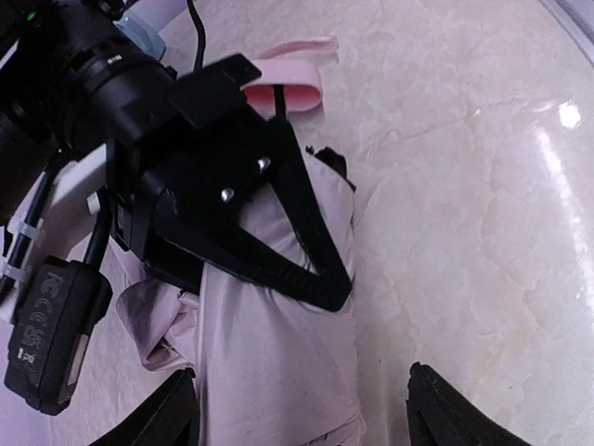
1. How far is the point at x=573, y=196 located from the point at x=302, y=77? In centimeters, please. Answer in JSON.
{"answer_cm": 16.4}
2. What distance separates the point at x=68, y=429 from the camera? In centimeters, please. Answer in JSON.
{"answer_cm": 31.1}
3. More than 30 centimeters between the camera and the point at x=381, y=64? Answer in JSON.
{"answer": false}
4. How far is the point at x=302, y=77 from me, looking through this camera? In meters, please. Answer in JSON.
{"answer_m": 0.187}
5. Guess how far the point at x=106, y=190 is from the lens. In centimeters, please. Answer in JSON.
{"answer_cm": 11.0}
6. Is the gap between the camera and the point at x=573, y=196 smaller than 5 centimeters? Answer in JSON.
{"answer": false}
